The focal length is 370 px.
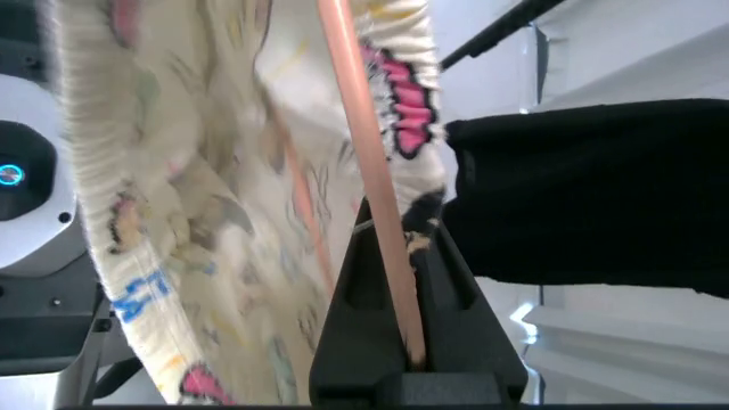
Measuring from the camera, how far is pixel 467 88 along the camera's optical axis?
4.724ft

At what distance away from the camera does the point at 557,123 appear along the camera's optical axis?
0.460m

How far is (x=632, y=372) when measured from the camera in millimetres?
1057

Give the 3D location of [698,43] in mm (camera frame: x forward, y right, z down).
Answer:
(1063, 980, -475)

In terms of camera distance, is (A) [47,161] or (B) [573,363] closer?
(A) [47,161]

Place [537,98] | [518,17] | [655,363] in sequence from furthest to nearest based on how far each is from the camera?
[537,98] → [655,363] → [518,17]

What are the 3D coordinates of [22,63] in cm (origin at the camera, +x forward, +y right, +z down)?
(27.9, -26.0, -11.0)

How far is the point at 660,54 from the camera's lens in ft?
3.780

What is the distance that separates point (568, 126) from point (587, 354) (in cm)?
105.9

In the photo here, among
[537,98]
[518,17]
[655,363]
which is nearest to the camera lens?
[518,17]

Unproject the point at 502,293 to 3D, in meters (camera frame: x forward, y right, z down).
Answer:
(1.385, 0.529, 0.326)

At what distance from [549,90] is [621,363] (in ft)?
3.534

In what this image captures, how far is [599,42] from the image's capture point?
1402 millimetres

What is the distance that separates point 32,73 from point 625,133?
56.5cm

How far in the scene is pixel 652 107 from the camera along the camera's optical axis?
1.287ft

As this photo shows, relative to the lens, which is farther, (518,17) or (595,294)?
(595,294)

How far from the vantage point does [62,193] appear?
26.4cm

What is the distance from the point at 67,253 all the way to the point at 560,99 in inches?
63.93

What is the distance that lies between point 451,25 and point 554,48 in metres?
0.521

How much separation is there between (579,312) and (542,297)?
0.156 meters

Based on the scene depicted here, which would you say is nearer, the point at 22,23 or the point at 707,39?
the point at 22,23

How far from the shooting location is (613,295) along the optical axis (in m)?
1.239

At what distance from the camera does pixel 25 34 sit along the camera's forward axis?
277 millimetres
